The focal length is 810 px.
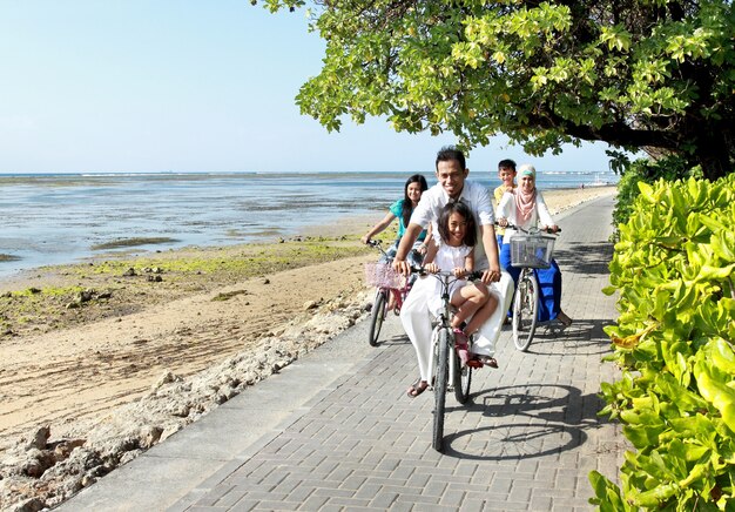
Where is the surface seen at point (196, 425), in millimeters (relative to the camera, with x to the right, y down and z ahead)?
(-1271, 1262, 6043)

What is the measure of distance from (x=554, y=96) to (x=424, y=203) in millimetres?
6975

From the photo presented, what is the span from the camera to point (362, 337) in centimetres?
927

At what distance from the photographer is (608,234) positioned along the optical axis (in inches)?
899

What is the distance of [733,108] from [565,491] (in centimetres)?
959

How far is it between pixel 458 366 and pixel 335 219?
34.6m

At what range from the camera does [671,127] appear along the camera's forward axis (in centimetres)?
1275

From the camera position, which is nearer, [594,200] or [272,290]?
[272,290]

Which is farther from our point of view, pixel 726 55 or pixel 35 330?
pixel 35 330

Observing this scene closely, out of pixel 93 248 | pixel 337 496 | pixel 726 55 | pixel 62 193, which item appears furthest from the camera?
pixel 62 193

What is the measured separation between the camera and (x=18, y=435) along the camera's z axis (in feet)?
25.8

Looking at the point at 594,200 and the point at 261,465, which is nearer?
the point at 261,465

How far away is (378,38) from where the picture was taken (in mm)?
12742

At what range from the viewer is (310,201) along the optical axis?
60.9 metres

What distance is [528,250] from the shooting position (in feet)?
26.5

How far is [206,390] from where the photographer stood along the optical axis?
7625mm

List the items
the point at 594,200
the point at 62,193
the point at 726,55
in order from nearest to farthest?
the point at 726,55 < the point at 594,200 < the point at 62,193

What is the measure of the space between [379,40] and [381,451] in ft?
28.4

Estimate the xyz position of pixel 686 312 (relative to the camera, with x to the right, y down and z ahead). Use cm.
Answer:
(105, 19, 268)

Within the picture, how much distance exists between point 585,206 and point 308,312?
1090 inches

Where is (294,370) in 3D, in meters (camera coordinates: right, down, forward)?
(-0.70, 1.09, 7.73)

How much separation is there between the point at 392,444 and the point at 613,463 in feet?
4.77

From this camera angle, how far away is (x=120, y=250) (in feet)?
85.5
